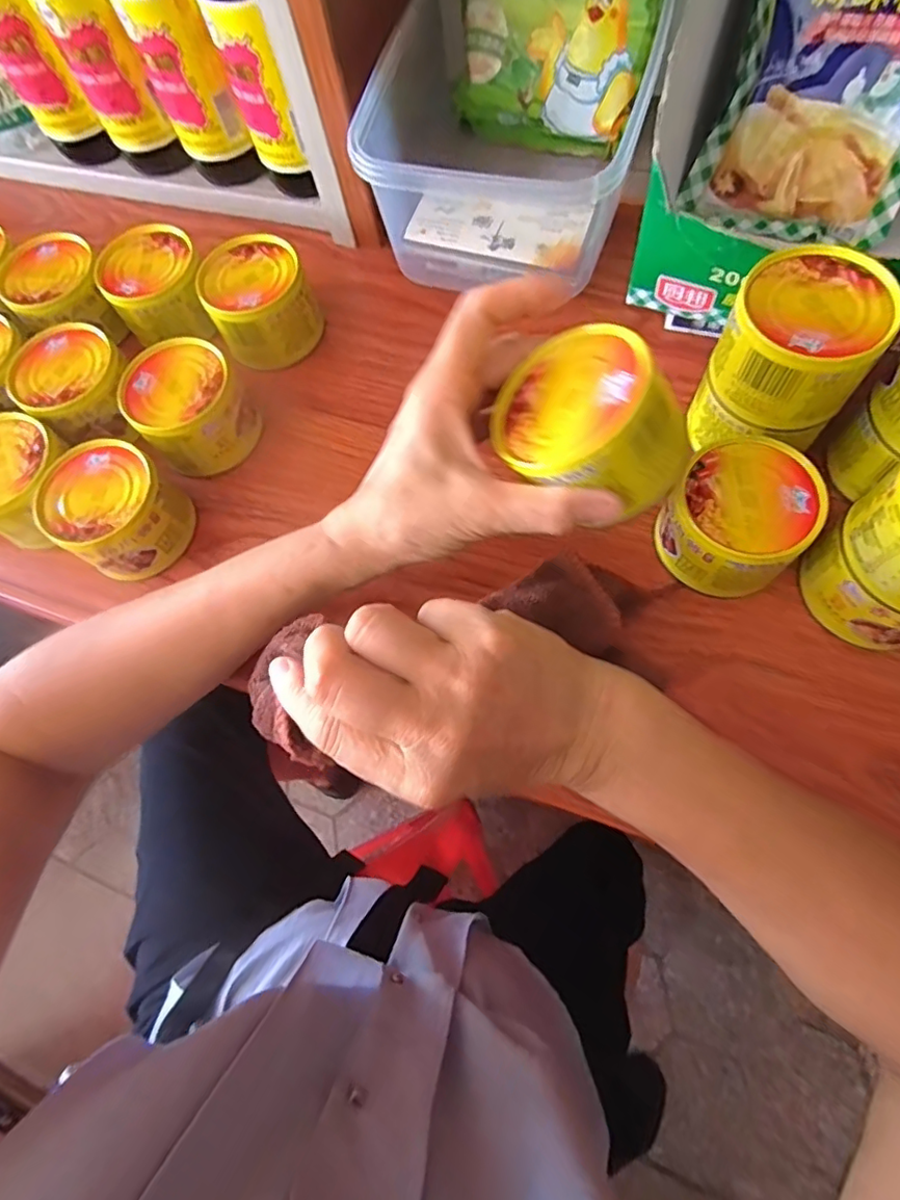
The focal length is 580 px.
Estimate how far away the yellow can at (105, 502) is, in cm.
35.3
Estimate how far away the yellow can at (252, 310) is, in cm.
40.6
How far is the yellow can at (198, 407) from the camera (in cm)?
38.2
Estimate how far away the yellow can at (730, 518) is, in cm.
31.5
